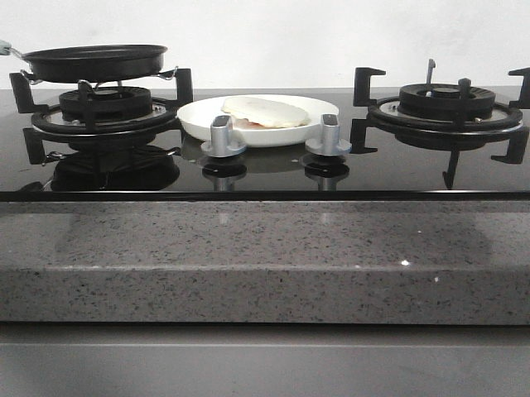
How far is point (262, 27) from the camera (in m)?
0.75
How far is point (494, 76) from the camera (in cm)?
77.3
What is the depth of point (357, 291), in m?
0.24
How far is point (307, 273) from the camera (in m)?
0.23
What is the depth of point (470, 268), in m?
0.23
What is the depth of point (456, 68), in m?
0.77
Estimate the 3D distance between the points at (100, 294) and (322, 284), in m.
0.13
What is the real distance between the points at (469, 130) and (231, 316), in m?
0.34
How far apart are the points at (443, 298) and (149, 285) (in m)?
0.17
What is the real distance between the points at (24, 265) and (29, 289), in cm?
1.5
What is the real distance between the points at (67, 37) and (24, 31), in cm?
8.1
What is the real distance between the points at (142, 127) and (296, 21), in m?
0.41
